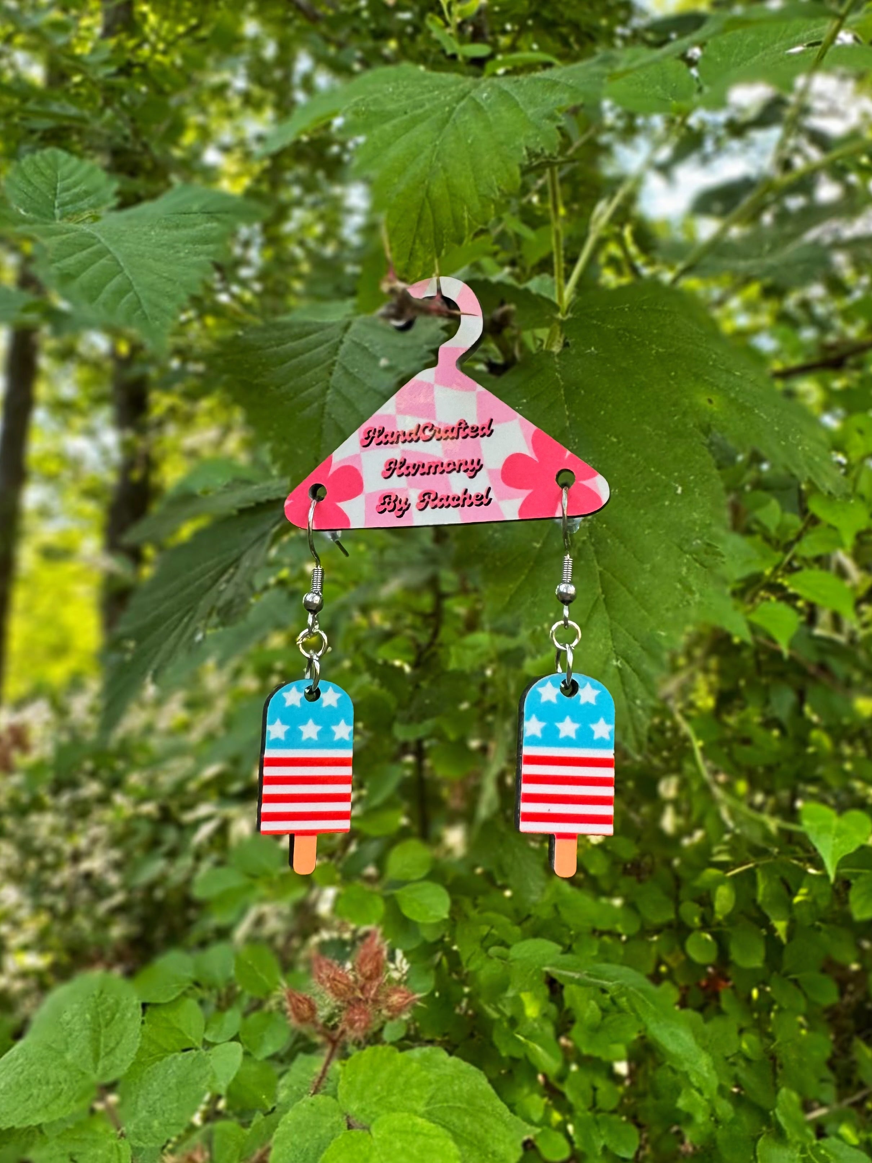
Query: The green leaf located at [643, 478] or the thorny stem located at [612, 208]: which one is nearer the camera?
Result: the green leaf
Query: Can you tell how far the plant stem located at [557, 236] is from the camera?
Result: 23.4 centimetres
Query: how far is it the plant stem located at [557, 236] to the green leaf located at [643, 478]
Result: 5.0 centimetres
